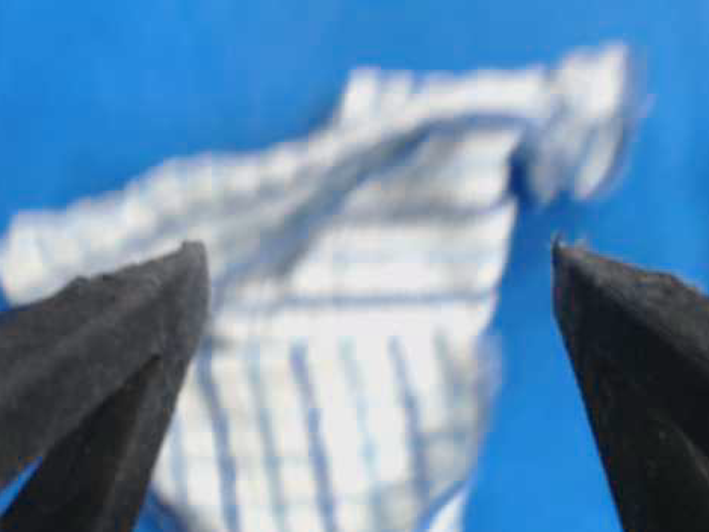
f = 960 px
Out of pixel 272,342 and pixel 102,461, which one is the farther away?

Comparing pixel 102,461 and pixel 272,342, the more distant object is pixel 272,342.

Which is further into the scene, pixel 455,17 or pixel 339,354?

Comparing pixel 455,17 with pixel 339,354, the object at greater depth is pixel 455,17.

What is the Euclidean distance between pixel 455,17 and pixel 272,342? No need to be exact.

The direct distance between pixel 455,17 and pixel 272,342 works out to 16 cm.

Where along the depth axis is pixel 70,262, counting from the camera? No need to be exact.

The camera's distance to pixel 70,262 comes out to 30 cm.

